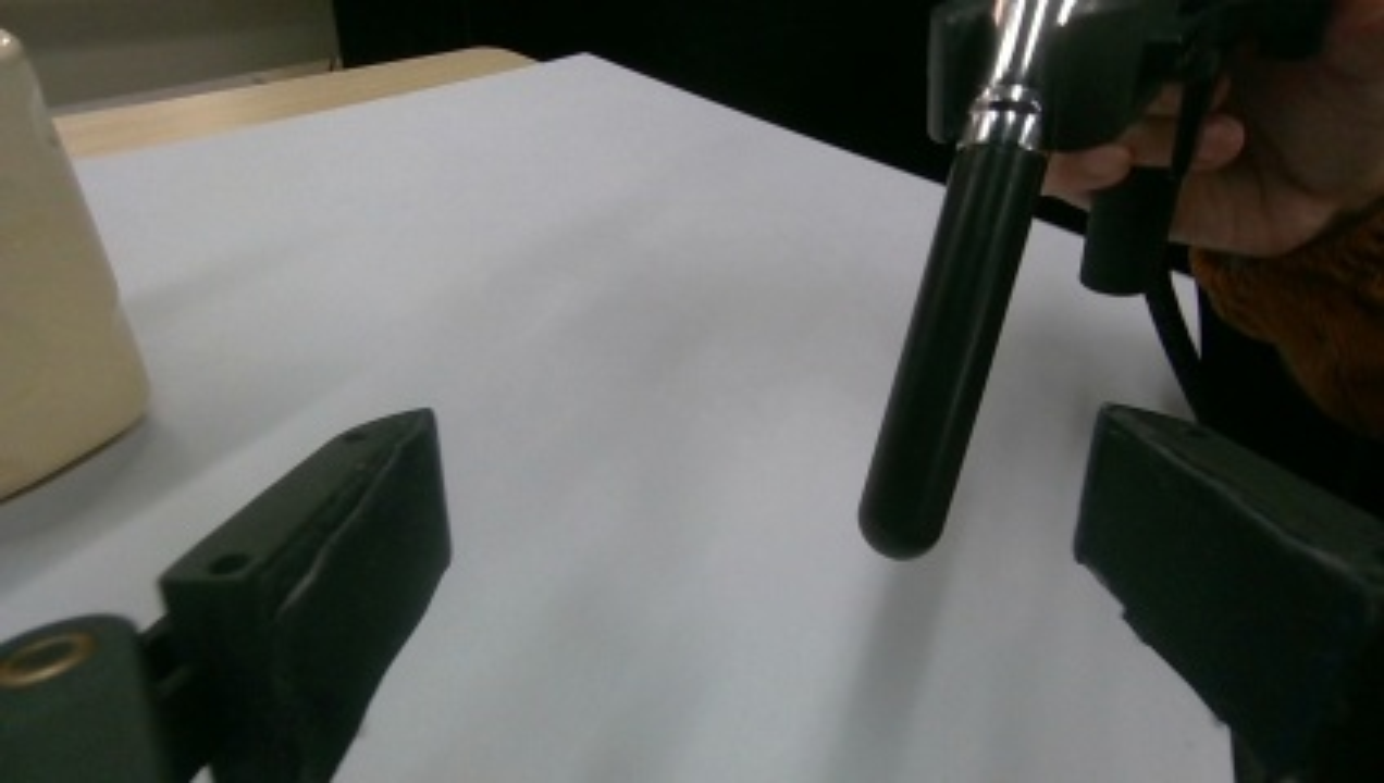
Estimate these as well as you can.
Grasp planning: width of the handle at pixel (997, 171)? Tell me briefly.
Best guess: 1.5 cm.
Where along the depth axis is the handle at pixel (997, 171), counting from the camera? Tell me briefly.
Roughly 12.3 cm from the viewpoint.
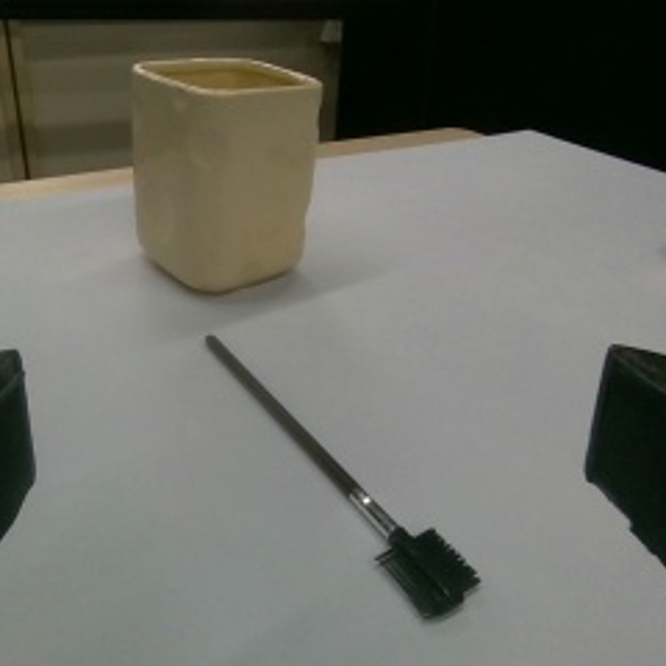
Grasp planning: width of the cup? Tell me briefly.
Best guess: 9.6 cm.
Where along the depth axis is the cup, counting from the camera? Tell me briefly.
Roughly 27.4 cm from the viewpoint.
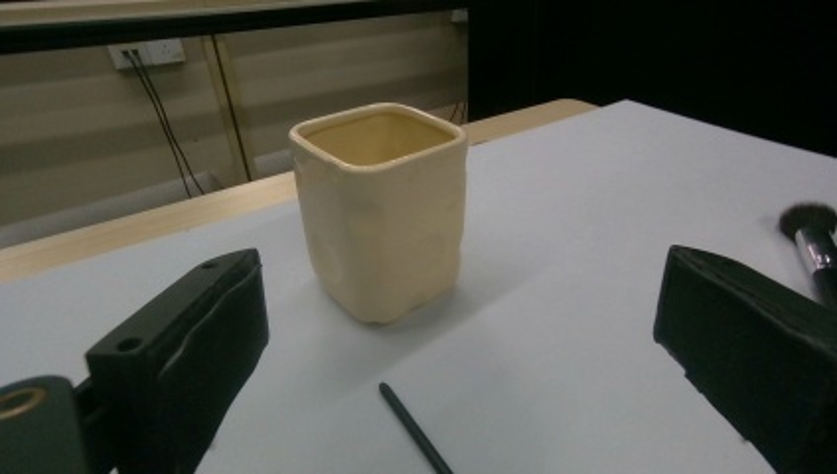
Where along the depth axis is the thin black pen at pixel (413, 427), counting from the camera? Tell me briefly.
Roughly 20.8 cm from the viewpoint.
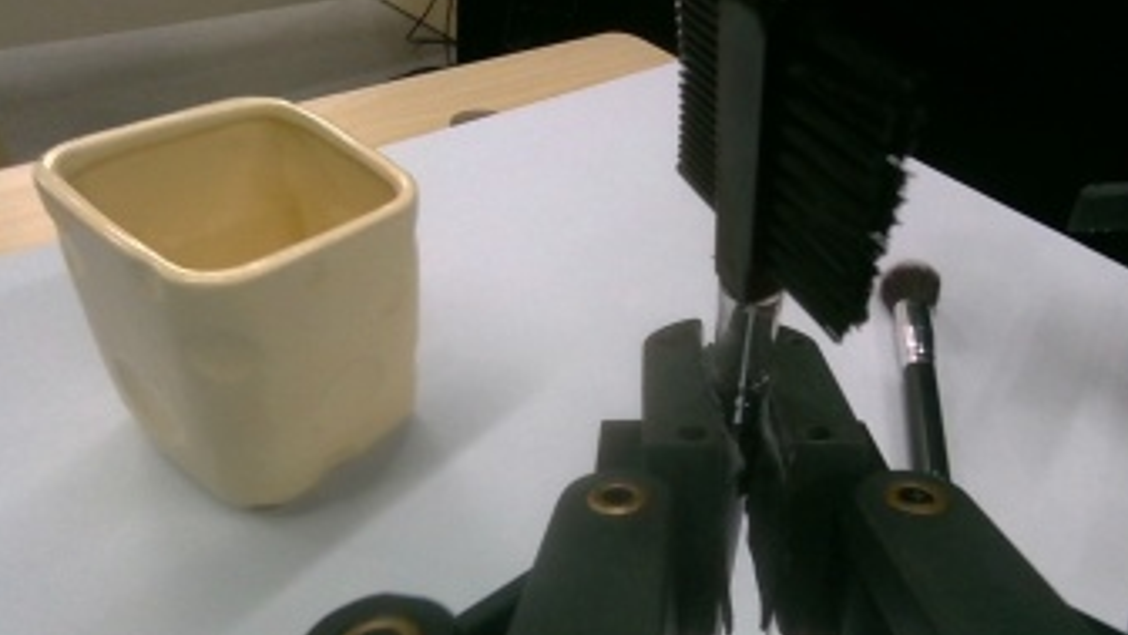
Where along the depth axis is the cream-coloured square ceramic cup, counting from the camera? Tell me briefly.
Roughly 26.2 cm from the viewpoint.
